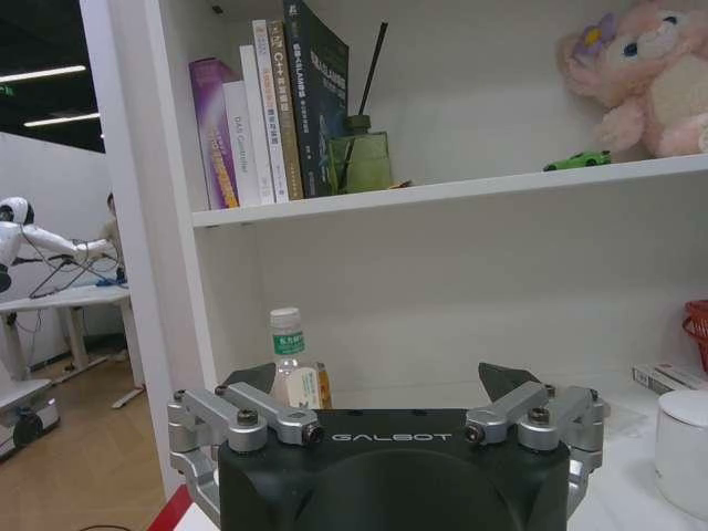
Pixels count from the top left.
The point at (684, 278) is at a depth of seventy-three centimetres.
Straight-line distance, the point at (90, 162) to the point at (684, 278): five hundred sixty-one centimetres.
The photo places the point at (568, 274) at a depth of seventy-five centimetres.
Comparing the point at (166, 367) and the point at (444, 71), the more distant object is the point at (166, 367).
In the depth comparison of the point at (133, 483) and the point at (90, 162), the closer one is the point at (133, 483).
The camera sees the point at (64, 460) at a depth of two hundred twenty-two centimetres.
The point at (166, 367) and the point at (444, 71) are seventy-four centimetres apart.
